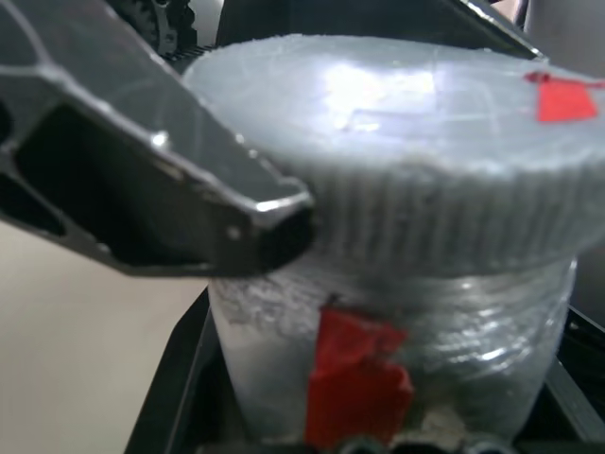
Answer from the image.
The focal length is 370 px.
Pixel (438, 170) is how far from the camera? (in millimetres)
45 mm
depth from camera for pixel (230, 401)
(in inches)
2.4 in
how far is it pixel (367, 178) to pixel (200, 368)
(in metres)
0.040 m
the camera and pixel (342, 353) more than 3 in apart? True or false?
false
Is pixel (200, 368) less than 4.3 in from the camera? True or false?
true
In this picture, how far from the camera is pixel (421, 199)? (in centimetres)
4.6 cm
